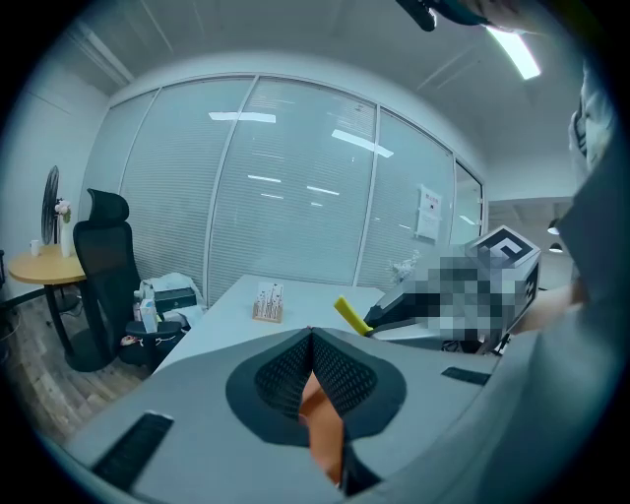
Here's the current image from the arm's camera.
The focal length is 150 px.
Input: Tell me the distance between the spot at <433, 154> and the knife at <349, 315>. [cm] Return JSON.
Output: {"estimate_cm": 191.8}
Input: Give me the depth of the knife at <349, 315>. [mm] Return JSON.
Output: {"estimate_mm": 131}
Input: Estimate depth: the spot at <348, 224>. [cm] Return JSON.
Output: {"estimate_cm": 105.4}
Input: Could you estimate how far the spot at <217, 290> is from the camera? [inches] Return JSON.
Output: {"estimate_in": 37.2}
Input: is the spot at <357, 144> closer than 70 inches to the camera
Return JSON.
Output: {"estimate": true}
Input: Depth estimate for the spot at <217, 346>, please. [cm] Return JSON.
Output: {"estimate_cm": 31.4}
